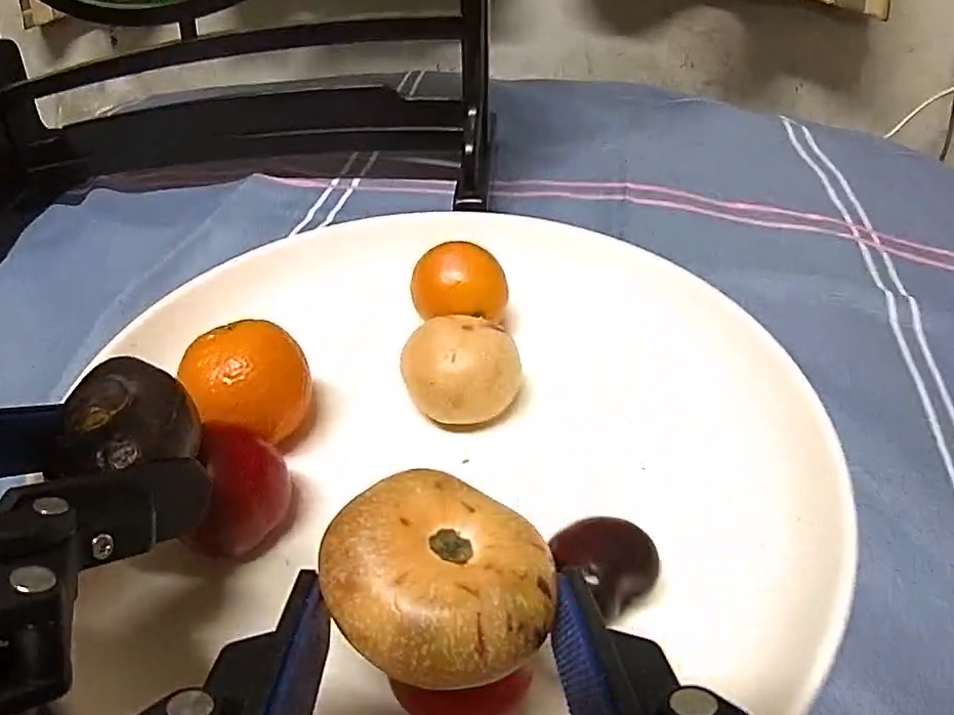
Operator: For an arm entering from the left edge of the camera's view, which of the tan fruit at column 439, row 582 or the small red fruit at column 250, row 503 is first in line?
Robot: the small red fruit
Operator: A point further along the ray from the tan fruit at column 439, row 582 past the small red fruit at column 250, row 503 lies on which side of the small red fruit at column 250, row 503, left or right?
Robot: left
Operator: Measuring distance in pixels from the image's bottom edge, which of the small orange fruit at column 245, row 374 or the small red fruit at column 250, row 503 is farther?
Robot: the small orange fruit
Operator: Ranked by vertical place in the image, with rank 1 nearest the top edge, which of the small orange fruit at column 245, row 374 or the tan fruit at column 439, row 582 has the higher-numbered rank?
Robot: the tan fruit
Operator: If the camera's view of one object were obstructed by the other after lining them up, which would be getting obstructed, the small red fruit at column 250, row 503 or the tan fruit at column 439, row 582?
Robot: the small red fruit
